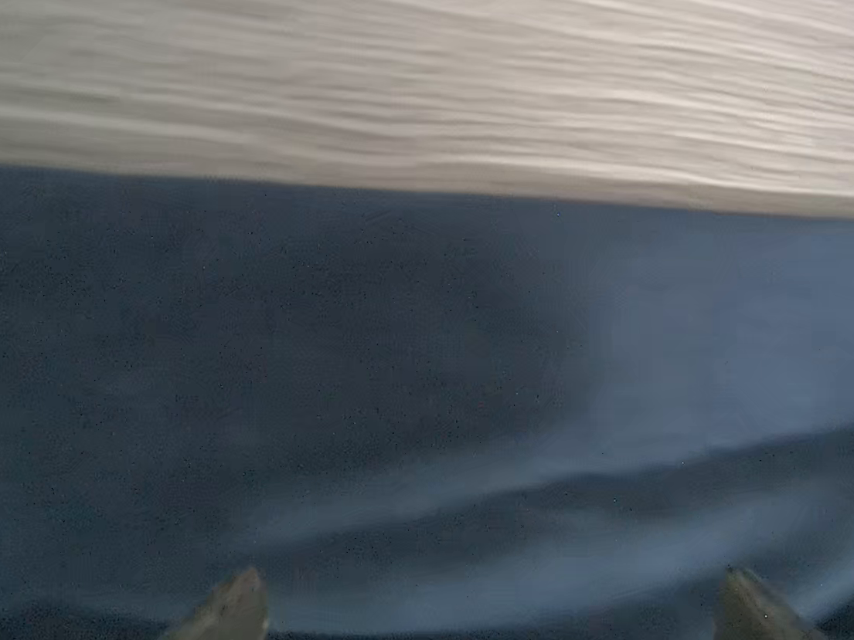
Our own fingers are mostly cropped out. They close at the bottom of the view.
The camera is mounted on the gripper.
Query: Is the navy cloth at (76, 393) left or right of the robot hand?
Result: left
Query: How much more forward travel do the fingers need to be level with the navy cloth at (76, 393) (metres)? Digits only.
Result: 0.025
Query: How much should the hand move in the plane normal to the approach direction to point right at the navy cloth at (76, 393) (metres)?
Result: left 0.078, up 0.028
